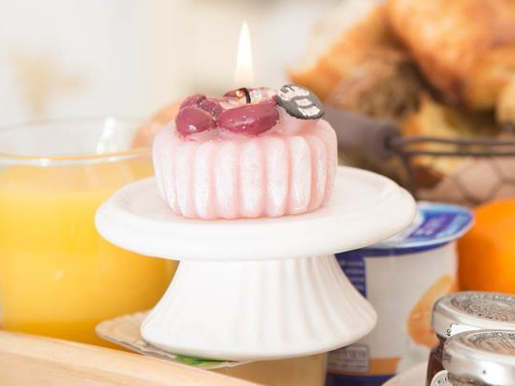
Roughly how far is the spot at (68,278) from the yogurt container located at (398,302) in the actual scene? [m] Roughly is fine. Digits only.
0.12
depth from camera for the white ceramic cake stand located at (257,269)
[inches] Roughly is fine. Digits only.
20
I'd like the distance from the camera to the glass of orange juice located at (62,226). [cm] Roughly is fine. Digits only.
56
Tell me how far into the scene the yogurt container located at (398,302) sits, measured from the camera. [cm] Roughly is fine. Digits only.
57
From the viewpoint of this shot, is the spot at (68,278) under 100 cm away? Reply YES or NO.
YES.
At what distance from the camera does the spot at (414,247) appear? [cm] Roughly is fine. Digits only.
56
